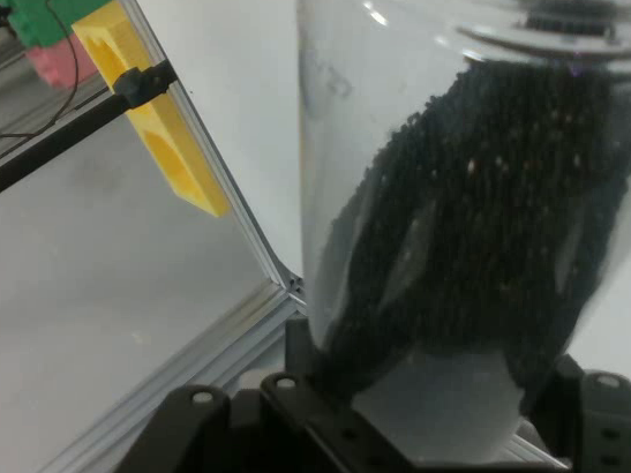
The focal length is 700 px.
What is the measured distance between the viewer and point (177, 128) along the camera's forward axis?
88.4 centimetres

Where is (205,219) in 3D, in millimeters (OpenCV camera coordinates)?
(-206, -32, 1305)

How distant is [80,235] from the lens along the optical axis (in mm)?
1389

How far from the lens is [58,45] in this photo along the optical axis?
200.0cm

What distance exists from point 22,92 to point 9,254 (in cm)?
124.1

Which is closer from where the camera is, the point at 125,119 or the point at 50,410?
the point at 50,410

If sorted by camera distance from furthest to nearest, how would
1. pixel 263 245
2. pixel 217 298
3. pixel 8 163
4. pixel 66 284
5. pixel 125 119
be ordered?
pixel 125 119, pixel 66 284, pixel 217 298, pixel 263 245, pixel 8 163

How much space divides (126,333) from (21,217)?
541 mm

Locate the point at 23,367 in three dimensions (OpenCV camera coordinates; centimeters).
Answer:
(-47.4, 21.3, 113.3)

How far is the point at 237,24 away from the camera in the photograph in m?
0.517

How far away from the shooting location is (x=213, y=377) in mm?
931

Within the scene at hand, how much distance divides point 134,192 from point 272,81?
3.255 ft

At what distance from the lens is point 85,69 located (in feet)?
7.019

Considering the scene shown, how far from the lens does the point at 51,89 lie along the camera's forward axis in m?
2.343

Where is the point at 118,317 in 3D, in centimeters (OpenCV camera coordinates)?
(-32.9, 13.6, 116.2)

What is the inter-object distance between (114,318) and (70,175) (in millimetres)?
554

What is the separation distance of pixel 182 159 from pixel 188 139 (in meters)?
0.032

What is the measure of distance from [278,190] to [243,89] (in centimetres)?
12.4

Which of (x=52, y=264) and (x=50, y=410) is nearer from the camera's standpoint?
(x=50, y=410)

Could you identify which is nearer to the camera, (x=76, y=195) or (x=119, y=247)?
(x=119, y=247)

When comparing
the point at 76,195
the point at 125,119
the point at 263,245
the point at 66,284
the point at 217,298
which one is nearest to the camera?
the point at 263,245

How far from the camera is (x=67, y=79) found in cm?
204.0

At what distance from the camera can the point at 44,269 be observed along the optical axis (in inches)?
52.39
